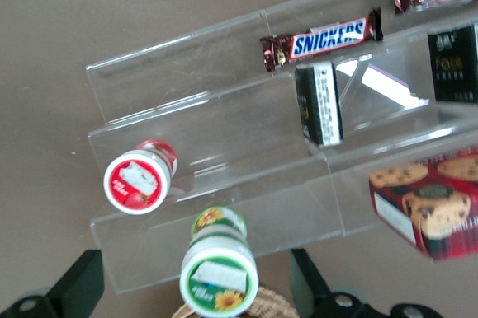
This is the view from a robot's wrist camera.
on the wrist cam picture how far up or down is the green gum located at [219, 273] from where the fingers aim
Go 4.3 centimeters down.
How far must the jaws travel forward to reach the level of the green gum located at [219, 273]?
5.5 centimeters from the fingertips.
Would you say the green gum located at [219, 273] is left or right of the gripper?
From what I can see, right.
